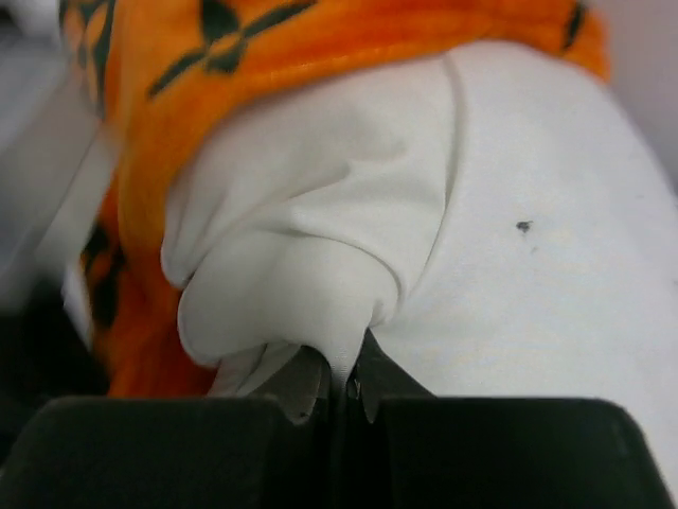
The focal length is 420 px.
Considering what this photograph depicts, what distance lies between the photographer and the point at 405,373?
92 mm

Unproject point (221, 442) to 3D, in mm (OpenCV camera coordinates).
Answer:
(-9, 15, 32)

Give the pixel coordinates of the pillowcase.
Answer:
(170, 95)

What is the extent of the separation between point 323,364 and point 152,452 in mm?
67

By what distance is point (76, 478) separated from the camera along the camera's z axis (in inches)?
1.21

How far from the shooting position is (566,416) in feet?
0.11

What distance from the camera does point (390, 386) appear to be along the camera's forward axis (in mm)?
83

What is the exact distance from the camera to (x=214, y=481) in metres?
0.03

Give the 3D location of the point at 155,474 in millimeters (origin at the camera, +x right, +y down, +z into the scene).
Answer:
(-14, 16, 31)

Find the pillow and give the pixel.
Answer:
[510, 277]

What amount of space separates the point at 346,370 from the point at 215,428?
0.06 m

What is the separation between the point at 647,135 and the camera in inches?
15.06

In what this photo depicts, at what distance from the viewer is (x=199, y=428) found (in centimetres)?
3.3

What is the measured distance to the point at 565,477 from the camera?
0.100 ft
